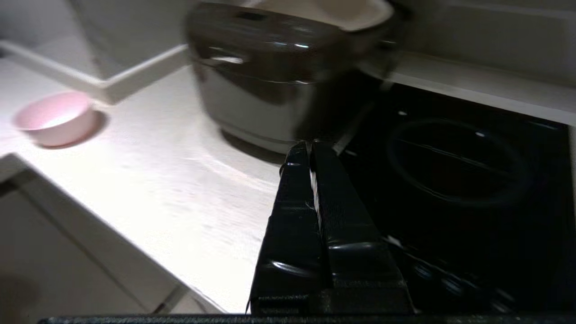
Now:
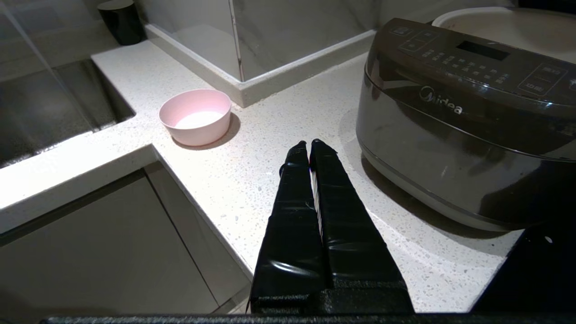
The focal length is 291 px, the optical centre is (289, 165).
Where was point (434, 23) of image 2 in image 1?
[242, 5]
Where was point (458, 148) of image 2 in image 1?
[249, 90]
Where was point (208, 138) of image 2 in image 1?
[72, 135]
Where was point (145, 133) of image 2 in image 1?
[5, 144]
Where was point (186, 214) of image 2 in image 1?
[80, 221]
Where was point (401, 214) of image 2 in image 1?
[247, 159]
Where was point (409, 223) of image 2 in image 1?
[253, 164]
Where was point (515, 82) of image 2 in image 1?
[265, 33]
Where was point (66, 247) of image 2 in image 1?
out of view
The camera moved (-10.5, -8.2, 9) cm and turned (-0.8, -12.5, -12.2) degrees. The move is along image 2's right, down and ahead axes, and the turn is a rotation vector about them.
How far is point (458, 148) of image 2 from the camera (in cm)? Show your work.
In image 1: (249, 90)
Lens distortion: small
Corrected for the turn = (249, 90) rotated by (0.8, 12.5, 12.2) degrees = (330, 86)
Shift in x = 330 − 458 = -128 px
Pixels from centre = 330 − 289 = 41 px
Depth = (focal length × move right − pixels from centre × move ahead) / shift = (291 × (-10.5) − 41 × 9) / (-128) = (-3055.5 − 369) / (-128) = -3424.5 / (-128) = 26.8 cm
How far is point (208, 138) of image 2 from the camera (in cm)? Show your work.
In image 1: (72, 135)
Lens distortion: small
Corrected for the turn = (72, 135) rotated by (0.8, 12.5, 12.2) degrees = (167, 101)
Shift in x = 167 − 208 = -41 px
Pixels from centre = 167 − 289 = -122 px
Depth = (focal length × move right − pixels from centre × move ahead) / shift = (291 × (-10.5) − (-122) × 9) / (-41) = (-3055.5 − (-1098)) / (-41) = -1957.5 / (-41) = 47.7 cm
